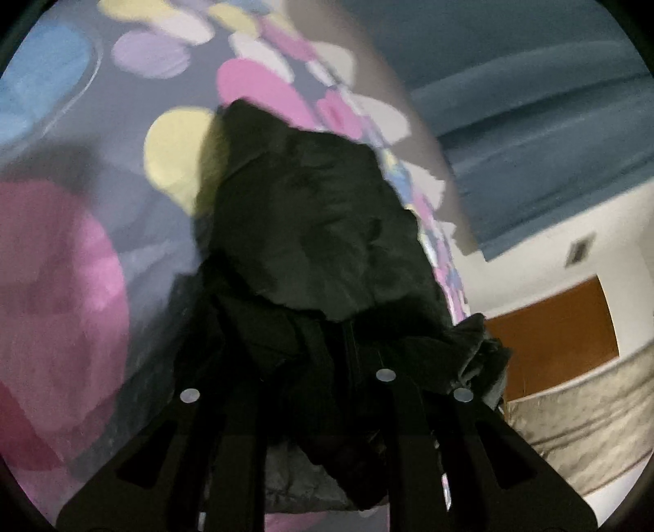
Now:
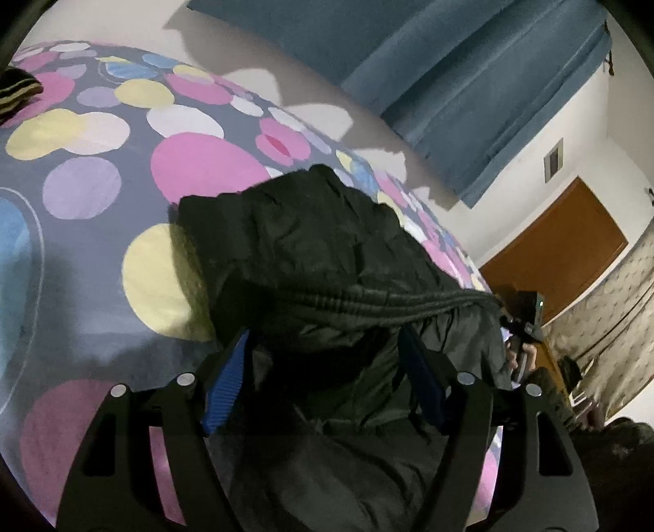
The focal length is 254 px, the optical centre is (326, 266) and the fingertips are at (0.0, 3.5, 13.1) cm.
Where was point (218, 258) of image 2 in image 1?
[247, 153]
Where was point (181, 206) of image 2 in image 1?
[233, 105]
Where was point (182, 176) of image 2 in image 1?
[242, 91]
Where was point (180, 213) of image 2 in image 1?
[228, 111]
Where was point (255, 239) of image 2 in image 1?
[289, 153]
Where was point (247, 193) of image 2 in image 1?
[294, 129]
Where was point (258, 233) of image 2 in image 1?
[293, 151]
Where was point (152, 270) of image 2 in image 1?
[181, 135]
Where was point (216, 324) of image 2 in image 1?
[217, 209]
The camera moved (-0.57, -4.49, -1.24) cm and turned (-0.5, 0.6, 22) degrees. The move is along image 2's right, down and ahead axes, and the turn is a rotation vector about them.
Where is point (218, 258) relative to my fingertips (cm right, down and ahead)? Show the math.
Same point in image 1: (247, 153)
Lens distortion: too large to triangulate
Estimated depth ≈ 15.2 cm
Right of the camera ≈ -6.9 cm
Down from the camera ≈ -0.5 cm
Offset = (right, down, depth) − fingertips = (-6.9, -0.5, 15.2) − (0.0, 3.5, 13.1) = (-6.9, -4.0, 2.1) cm
Between the fingers? no
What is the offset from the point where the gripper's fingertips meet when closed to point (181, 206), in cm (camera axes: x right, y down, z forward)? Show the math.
Same point in image 1: (233, 105)
Lens distortion: too large to triangulate
Estimated depth ≈ 16.7 cm
Right of the camera ≈ -11.1 cm
Down from the camera ≈ -4.6 cm
Offset = (right, down, depth) − fingertips = (-11.1, -4.6, 16.7) − (0.0, 3.5, 13.1) = (-11.1, -8.1, 3.6) cm
Between the fingers? no
